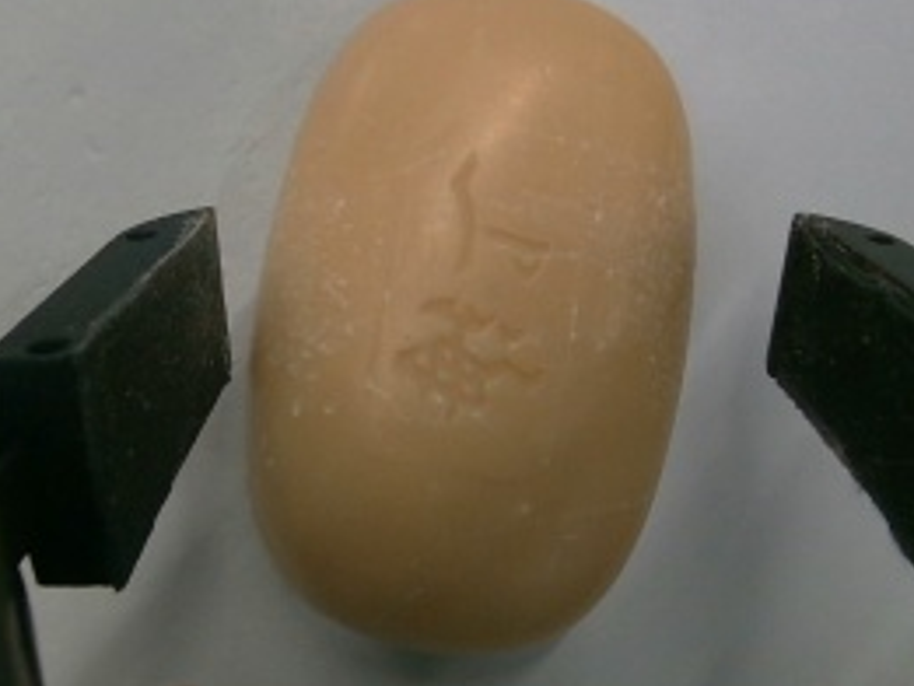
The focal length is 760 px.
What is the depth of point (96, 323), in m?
0.07
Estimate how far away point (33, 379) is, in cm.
6.8
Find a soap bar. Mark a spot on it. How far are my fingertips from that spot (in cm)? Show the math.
Where the fingertips would meet: at (485, 244), depth: about 10.8 cm
Soap bar: at (481, 271), depth: about 9.5 cm
Ahead = object depth - fingertip depth = 9.5 - 10.8 = -1.3 cm
Right of the fingertips: about -0.1 cm
Down from the fingertips: about 0.4 cm
Total distance = sqrt(ahead^2 + right^2 + down^2) = sqrt((-1.3)^2 + (-0.1)^2 + 0.4^2) = 1.4 cm
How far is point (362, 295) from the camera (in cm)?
9.7
